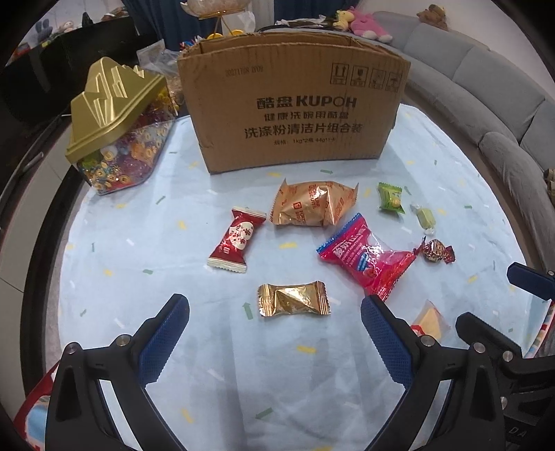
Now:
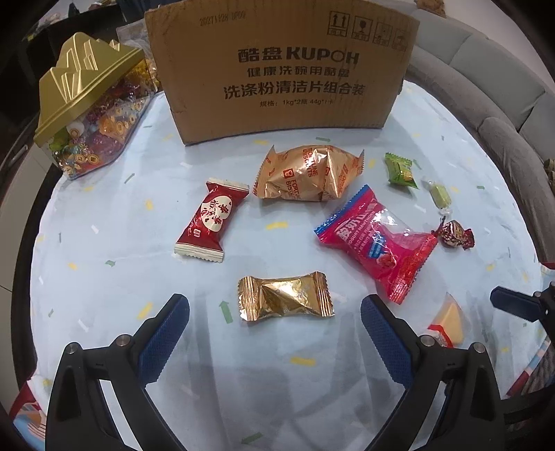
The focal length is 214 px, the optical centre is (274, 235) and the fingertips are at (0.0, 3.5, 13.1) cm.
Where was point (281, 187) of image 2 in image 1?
[292, 216]
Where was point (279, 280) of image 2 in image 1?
[289, 287]
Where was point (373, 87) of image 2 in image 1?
[369, 125]
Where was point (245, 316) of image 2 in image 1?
[263, 313]
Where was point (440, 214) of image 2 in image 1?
[425, 234]
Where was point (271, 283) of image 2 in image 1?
[283, 289]
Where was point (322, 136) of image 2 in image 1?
[325, 168]
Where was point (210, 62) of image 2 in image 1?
[233, 109]
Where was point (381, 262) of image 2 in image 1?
[366, 274]
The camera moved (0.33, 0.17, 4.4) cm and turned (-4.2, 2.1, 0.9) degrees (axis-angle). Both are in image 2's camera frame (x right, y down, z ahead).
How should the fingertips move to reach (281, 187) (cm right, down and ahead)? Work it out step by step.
Match in image 1: (292, 216)
Lens distortion: too large to triangulate
Depth by eye ≈ 14.3 cm
Right of the camera = (x - centre x) · depth / focal length = (281 - 274) · 14.3 / 214 = 0.5 cm
Down from the camera = (y - centre y) · depth / focal length = (187 - 235) · 14.3 / 214 = -3.2 cm
Offset = (right, down, depth) - fingertips = (0.5, -3.2, 14.3) - (0.0, 3.5, 13.1) = (0.5, -6.7, 1.2) cm
Between the fingers? no
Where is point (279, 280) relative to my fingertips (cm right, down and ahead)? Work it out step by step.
Match in image 1: (289, 287)
Lens distortion: small
Without the rotation = (289, 287) rotated by (4.2, -2.1, -0.9) degrees = (282, 270)
Shift in y = 270 - 280 = -10 px
Pixels from centre = 270 - 235 = 35 px
Depth = (focal length · move down - pixels from centre · move ahead) / shift = (214 · 0.17 - 35 · 4.4) / (-10) = (36.38 - 154) / (-10) = -117.62 / (-10) = 11.8 cm
Right of the camera = (x - centre x) · depth / focal length = (279 - 274) · 11.8 / 214 = 0.3 cm
Down from the camera = (y - centre y) · depth / focal length = (280 - 235) · 11.8 / 214 = 2.5 cm
Offset = (right, down, depth) - fingertips = (0.3, 2.5, 11.8) - (0.0, 3.5, 13.1) = (0.3, -1.0, -1.3) cm
Between the fingers? maybe
